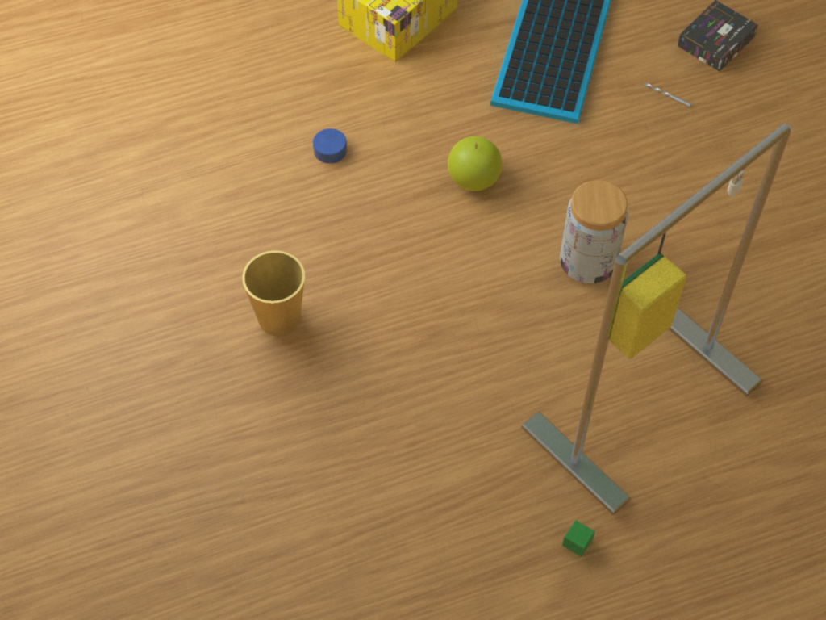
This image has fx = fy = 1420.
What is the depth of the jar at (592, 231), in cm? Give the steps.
Actual span ≈ 7.6 cm
Endpoints: (564, 226), (623, 237)
Span in the image = √((623 − 564)² + (237 − 226)²) = 60 px
Distance = focal length × actual span ÷ span in the image = 1420 × 7.6 ÷ 60 = 179.9 cm
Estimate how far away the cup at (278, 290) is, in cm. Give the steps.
Actual span ≈ 10.9 cm
Endpoints: (263, 253), (295, 329)
Span in the image = √((295 − 263)² + (329 − 253)²) = 82 px
Distance = focal length × actual span ÷ span in the image = 1420 × 10.9 ÷ 82 = 188.8 cm
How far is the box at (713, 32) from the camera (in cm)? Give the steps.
Actual span ≈ 8.3 cm
Endpoints: (694, 21), (741, 49)
Span in the image = √((741 − 694)² + (49 − 21)²) = 55 px
Distance = focal length × actual span ÷ span in the image = 1420 × 8.3 ÷ 55 = 214.3 cm
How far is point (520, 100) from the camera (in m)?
2.05
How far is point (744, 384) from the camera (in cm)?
181.1
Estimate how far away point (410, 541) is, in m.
1.71
